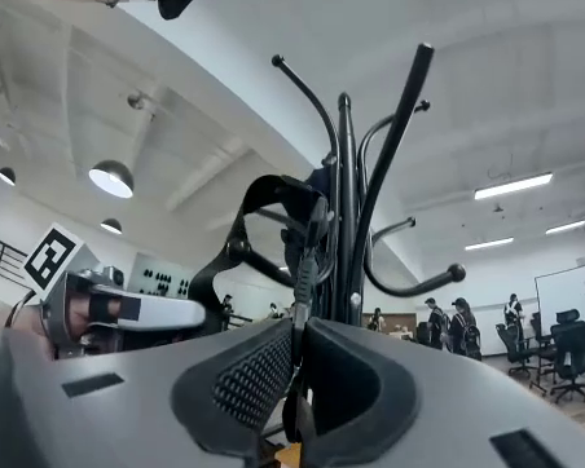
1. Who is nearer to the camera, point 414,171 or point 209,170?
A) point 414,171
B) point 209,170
A
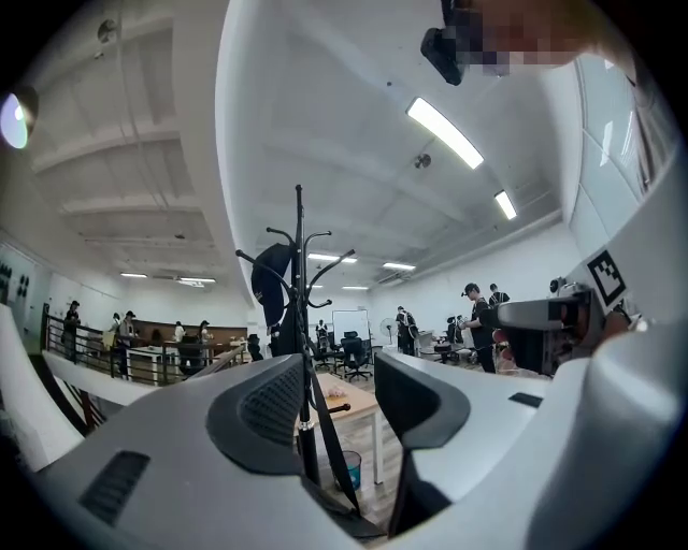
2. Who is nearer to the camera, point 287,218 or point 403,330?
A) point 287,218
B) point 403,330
A
